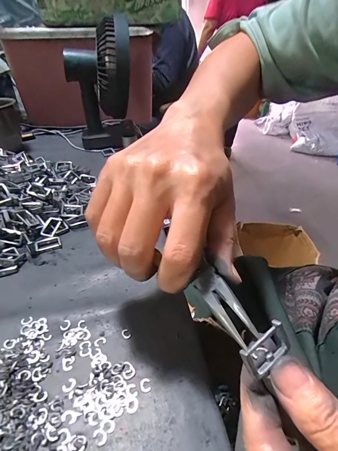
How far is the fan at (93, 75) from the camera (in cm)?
54.2
